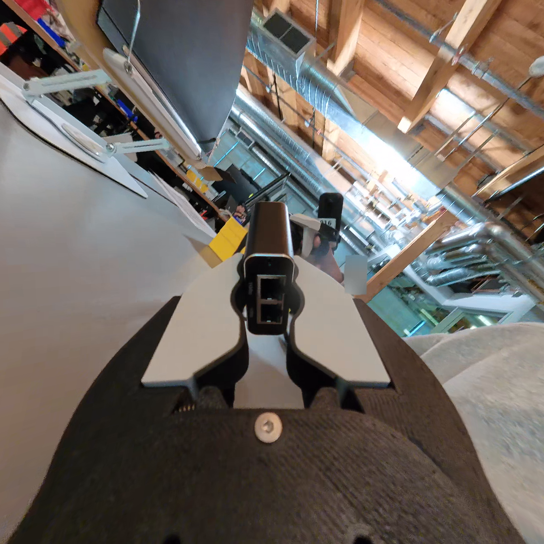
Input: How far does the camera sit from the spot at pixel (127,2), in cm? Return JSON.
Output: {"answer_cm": 26.2}
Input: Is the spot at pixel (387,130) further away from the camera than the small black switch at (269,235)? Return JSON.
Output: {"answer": true}
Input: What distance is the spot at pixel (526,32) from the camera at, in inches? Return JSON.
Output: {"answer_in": 69.7}
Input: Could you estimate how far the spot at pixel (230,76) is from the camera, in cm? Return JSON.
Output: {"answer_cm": 49.3}
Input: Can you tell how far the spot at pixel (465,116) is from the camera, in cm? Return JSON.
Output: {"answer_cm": 254.1}
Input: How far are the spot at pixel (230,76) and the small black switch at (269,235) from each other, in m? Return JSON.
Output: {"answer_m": 0.564}
